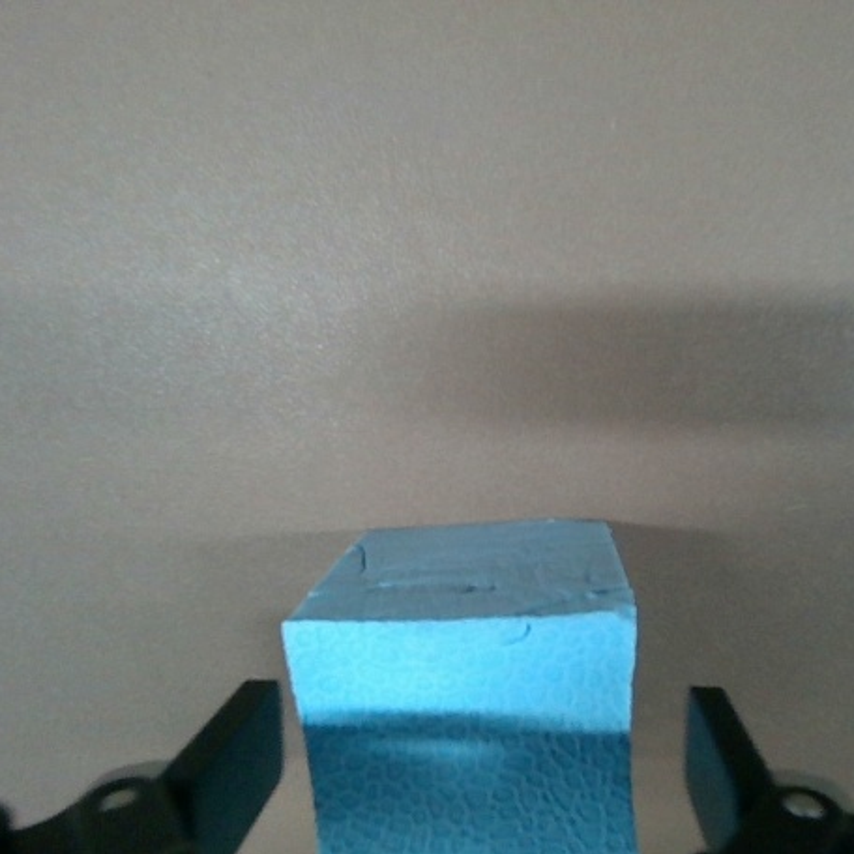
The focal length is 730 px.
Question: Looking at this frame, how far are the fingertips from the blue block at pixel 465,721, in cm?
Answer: My estimate: 5.1 cm.

